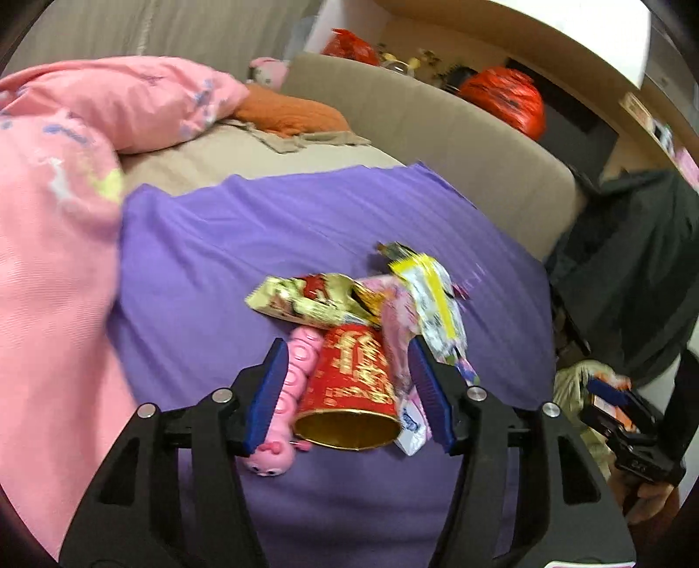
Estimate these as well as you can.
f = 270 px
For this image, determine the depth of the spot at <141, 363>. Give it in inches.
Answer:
Approximately 6.1 in.
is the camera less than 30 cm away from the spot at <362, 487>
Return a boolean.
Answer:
true
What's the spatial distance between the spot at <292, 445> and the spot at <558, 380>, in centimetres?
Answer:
Straight line: 48.6 cm.
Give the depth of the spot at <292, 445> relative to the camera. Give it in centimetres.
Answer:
That's 14.9 cm.
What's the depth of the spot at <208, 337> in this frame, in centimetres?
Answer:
It's 20.0 cm away.
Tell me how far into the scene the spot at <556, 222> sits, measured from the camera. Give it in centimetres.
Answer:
Its depth is about 66.5 cm.
